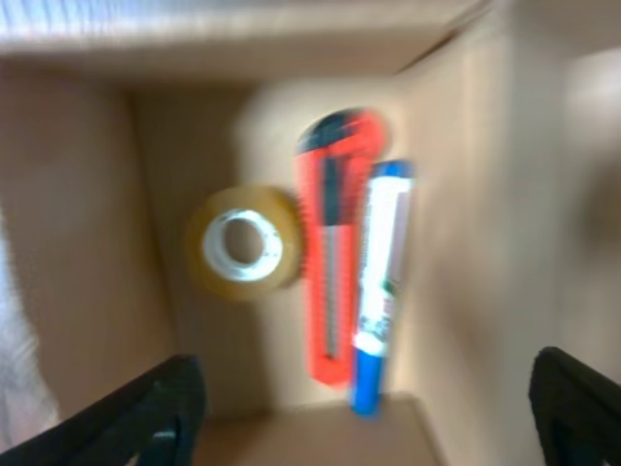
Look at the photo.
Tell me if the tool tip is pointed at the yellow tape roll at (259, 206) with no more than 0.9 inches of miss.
No.

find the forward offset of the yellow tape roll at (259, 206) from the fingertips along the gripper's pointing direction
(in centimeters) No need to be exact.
14 centimeters from the fingertips.

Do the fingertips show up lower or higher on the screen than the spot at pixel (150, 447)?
In the image, the fingertips appear higher than the spot at pixel (150, 447).

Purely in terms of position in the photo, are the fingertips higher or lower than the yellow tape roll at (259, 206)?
The fingertips are lower in the photo.

